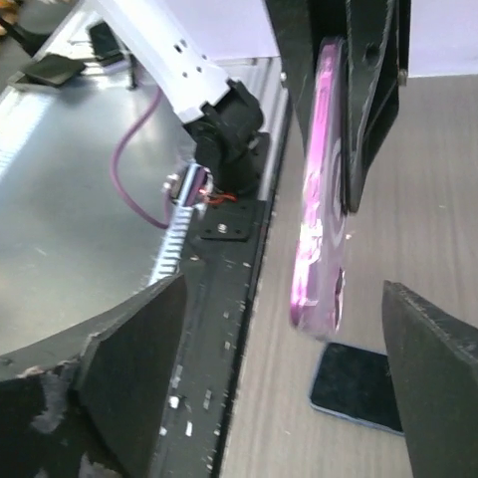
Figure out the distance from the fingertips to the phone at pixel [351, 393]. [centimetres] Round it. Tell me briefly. It measures 31 cm.
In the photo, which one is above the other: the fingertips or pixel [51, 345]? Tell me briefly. In the photo, the fingertips are above pixel [51, 345].
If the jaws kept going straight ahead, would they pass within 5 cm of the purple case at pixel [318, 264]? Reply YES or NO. YES
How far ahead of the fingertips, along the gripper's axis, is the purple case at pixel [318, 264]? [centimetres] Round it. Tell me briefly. It's 2 cm.
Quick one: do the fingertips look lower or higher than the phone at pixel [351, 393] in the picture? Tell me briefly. In the picture, the fingertips appear higher than the phone at pixel [351, 393].
